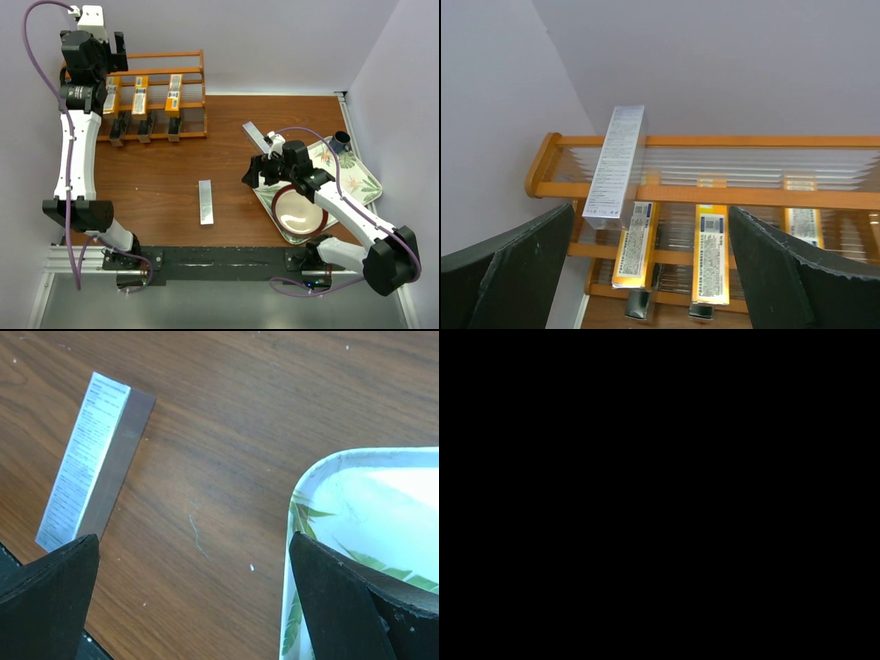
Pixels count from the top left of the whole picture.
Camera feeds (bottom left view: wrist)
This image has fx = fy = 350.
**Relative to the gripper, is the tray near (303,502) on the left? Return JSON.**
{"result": false}

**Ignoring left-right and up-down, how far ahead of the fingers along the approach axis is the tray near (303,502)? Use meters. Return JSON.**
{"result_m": 0.072}

